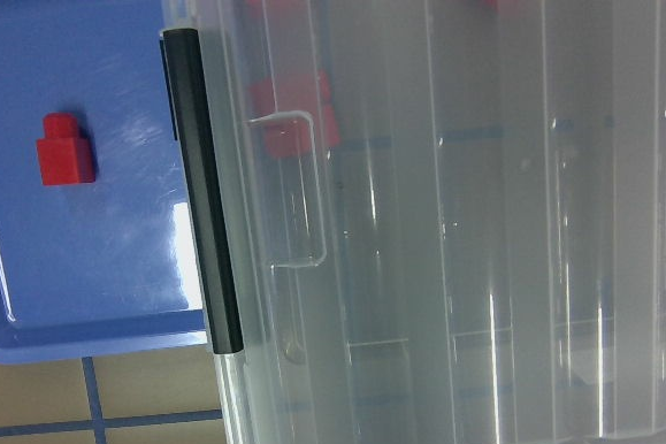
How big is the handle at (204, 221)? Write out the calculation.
Real size ≈ 17.4 cm
Edge pixels: (177, 29), (224, 354)
Size in pixels = sqrt((224 - 177)^2 + (354 - 29)^2) = 328 px
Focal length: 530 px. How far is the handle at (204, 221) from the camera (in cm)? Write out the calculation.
Depth = focal length * real size / size in pixels = 530 * 17.4 / 328 = 28.1 cm
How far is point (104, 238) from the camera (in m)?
0.467
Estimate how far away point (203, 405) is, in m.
0.501
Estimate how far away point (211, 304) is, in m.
0.300
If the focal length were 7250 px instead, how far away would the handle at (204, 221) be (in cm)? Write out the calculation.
Depth = focal length * real size / size in pixels = 7250 * 17.4 / 328 = 384.6 cm
